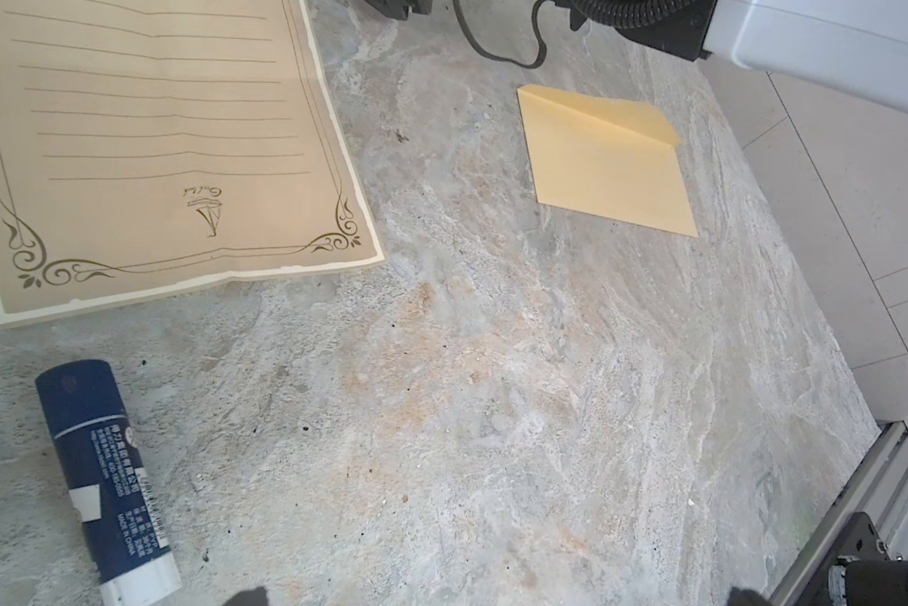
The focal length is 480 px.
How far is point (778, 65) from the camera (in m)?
0.253
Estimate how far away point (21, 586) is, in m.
0.191
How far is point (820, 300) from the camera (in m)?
0.695
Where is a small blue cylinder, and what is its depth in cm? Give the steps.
Pixel: (82, 403)
Endpoints: (69, 363), (147, 605)
Apparent size = sqrt((147 - 69)^2 + (605 - 363)^2) = 254 px
Actual size: about 9.7 cm
Distance from the camera = focal length * actual size / apparent size = 480 * 9.7 / 254 = 18.3 cm
